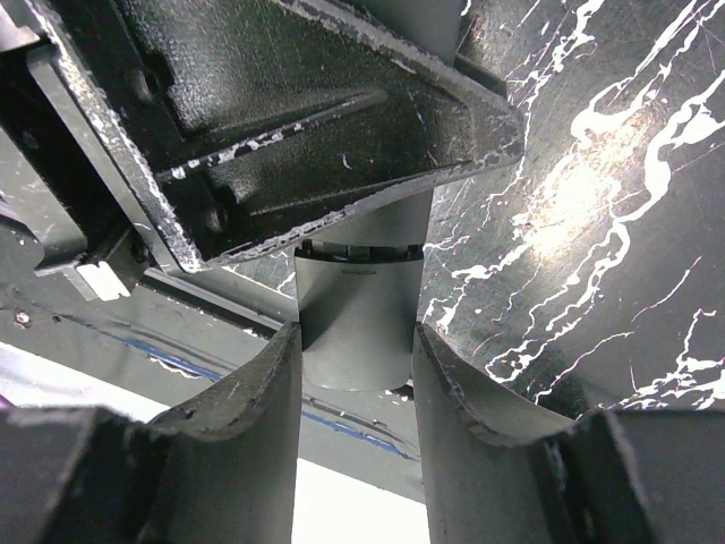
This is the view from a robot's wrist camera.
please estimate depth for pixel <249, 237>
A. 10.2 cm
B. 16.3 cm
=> A
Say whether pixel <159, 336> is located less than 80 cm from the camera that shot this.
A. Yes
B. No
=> A
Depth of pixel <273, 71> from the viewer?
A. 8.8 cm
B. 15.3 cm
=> A
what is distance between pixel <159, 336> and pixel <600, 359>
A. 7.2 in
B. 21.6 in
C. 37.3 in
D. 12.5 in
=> D
